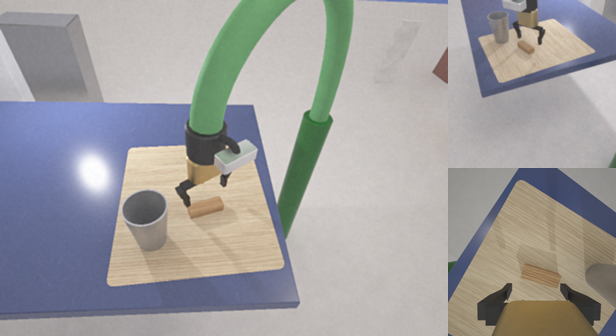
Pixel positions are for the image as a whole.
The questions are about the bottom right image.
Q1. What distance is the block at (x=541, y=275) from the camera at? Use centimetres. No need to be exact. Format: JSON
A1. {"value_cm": 16}

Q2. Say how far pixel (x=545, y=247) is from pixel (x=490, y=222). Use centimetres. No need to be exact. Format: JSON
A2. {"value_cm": 12}

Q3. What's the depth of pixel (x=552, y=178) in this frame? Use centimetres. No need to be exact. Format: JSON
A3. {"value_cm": 17}

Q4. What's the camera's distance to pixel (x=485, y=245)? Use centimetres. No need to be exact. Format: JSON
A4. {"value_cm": 17}

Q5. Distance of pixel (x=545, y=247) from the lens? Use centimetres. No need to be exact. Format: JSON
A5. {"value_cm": 17}

